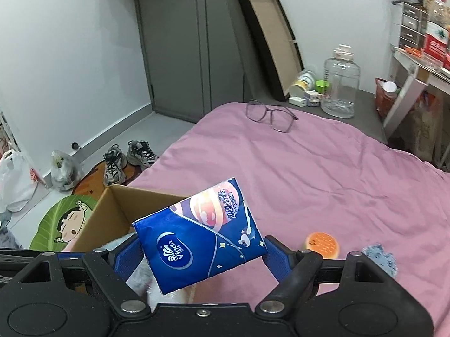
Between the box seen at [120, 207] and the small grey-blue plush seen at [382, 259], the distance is 39.4 cm.
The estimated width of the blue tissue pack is 6.3 cm.
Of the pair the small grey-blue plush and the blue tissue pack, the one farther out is the small grey-blue plush.
